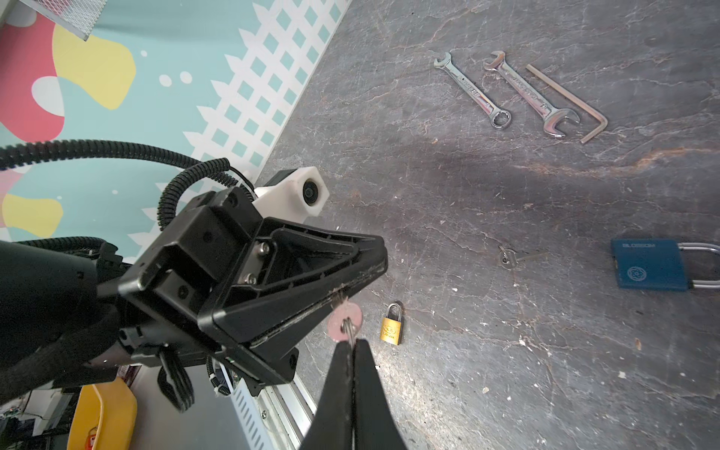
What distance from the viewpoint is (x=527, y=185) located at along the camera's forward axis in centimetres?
27.0

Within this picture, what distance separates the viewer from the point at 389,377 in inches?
11.51

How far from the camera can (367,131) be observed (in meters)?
0.437

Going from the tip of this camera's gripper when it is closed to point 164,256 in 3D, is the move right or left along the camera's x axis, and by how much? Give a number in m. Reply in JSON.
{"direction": "left", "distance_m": 0.085}

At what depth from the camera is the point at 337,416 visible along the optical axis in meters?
0.061

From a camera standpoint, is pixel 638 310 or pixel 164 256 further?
pixel 638 310

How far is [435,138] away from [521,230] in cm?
16.0

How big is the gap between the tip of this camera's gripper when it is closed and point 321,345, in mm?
294

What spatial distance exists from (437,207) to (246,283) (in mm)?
257

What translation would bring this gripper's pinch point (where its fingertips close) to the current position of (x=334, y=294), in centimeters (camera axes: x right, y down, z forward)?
(-0.8, -1.5, 2.7)

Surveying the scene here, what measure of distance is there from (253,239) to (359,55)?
0.496 metres

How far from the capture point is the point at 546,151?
269 millimetres

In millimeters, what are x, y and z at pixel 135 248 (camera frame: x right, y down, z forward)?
(-495, 70, 569)

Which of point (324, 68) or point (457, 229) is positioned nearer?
point (457, 229)

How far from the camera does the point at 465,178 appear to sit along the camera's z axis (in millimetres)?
312

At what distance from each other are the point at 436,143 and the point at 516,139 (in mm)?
95

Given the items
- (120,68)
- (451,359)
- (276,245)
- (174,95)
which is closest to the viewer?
(276,245)

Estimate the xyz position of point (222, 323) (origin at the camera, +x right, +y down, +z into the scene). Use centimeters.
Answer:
(-5.8, 4.4, 11.0)

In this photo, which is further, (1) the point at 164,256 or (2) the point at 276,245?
(2) the point at 276,245

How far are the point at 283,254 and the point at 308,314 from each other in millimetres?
40

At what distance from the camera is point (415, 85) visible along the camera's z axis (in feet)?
1.331

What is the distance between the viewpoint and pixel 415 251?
0.321 m

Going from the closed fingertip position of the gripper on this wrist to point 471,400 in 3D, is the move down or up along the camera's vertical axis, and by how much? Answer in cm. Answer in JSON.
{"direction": "down", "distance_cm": 11.6}

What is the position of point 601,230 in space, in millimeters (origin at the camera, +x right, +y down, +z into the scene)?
(222, 12, 225)

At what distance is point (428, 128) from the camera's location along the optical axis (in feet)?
1.197

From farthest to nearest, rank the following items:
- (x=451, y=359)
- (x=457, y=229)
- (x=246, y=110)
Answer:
1. (x=246, y=110)
2. (x=457, y=229)
3. (x=451, y=359)

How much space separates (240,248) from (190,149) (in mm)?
546
